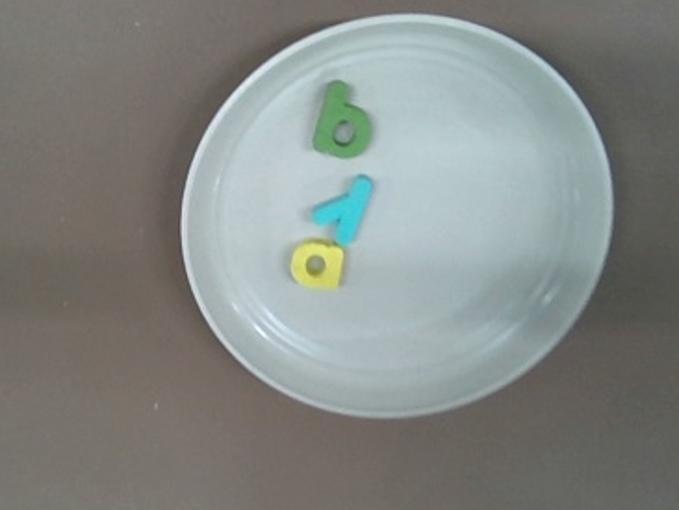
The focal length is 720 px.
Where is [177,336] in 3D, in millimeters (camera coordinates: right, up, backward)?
(-88, -44, -381)

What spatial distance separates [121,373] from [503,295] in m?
0.21

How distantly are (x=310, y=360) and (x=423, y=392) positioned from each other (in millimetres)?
61

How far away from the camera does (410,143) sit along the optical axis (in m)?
0.34

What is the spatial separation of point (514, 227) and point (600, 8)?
0.10 m

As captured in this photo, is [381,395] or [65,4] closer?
[65,4]

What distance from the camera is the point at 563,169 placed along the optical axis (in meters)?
0.34

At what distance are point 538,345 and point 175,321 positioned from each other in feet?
0.61

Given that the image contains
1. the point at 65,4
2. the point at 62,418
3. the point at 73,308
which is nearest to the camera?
the point at 65,4

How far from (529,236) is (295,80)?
0.14 meters

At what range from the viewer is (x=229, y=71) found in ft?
1.08

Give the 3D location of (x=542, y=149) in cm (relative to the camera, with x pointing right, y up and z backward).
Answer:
(9.2, 4.8, -34.1)

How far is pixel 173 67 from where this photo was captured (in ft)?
1.07

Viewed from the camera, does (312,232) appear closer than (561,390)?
Yes

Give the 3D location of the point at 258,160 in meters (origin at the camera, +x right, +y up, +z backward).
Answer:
(-0.038, 0.044, -0.337)

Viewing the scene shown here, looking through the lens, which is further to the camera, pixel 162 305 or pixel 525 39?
pixel 162 305

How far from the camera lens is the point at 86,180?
13.60 inches

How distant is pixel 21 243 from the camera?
0.36m

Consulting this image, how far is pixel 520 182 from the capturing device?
0.35m

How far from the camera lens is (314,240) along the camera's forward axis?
1.162 feet

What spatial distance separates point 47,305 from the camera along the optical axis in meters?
0.37

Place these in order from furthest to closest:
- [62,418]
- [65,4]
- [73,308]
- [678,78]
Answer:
[62,418], [73,308], [678,78], [65,4]

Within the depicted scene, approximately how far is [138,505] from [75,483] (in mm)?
41
